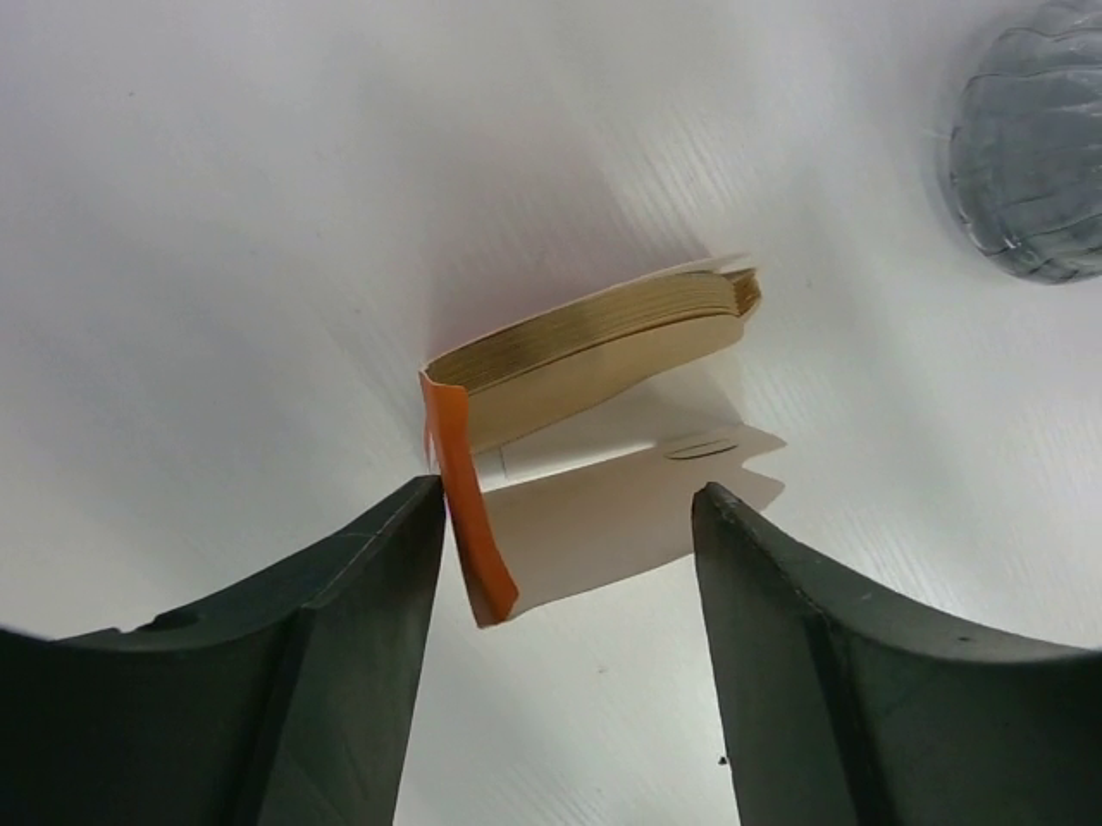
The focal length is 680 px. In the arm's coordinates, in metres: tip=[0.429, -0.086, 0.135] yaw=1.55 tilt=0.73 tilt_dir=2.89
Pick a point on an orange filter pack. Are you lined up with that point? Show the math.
Orange filter pack: at (462, 491)
Spot straight below the gripper: (511, 419)
Error right in the picture ≈ -0.022 m
Error up in the picture ≈ 0.007 m, after correcting for the viewing angle (in raw pixels, the point is below the landing spot)
Picture right, in the arm's axes = (cos(yaw), sin(yaw)) = (cos(1.55), sin(1.55)) = (0.021, 1.000)
Picture up, in the arm's axes = (-sin(yaw), cos(yaw)) = (-1.000, 0.021)
Move = error right × picture right + error up × picture up = -0.022 × (0.021, 1.000) + 0.007 × (-1.000, 0.021) = (-0.007, -0.022) m
New position = tip + move = (0.429, -0.086) + (-0.007, -0.022) = (0.422, -0.108) m
Length of the move = √((-0.007)² + (-0.022)²) = 0.023 m
Lined up (within 0.02 m)? 0.023 ≥ 0.02, so no
